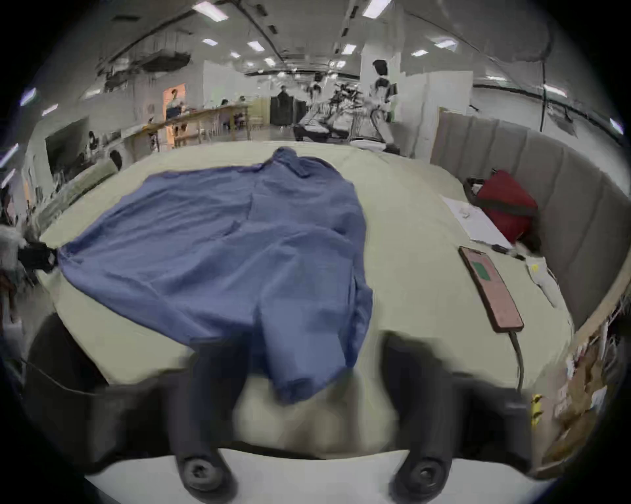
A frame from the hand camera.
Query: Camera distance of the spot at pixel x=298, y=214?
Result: 27.5 cm
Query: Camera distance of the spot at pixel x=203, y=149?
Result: 79.5 cm
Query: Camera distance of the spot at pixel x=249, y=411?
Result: 9.8 cm
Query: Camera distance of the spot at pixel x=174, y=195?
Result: 31.5 cm
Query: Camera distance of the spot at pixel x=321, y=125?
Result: 328.7 cm
